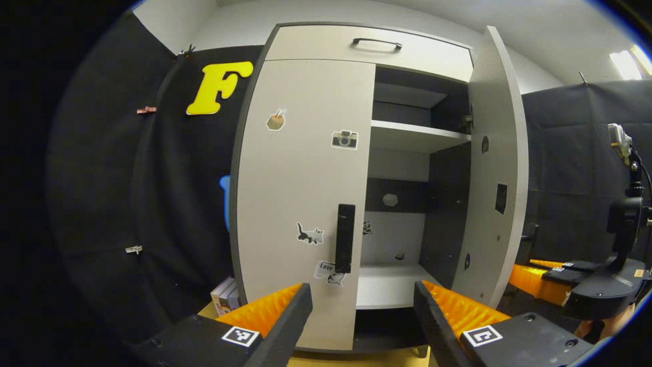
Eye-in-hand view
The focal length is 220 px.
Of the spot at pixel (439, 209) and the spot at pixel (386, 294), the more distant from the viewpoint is the spot at pixel (439, 209).
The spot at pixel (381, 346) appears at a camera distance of 422 mm.
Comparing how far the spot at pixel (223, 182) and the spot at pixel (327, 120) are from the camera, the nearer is the spot at pixel (327, 120).
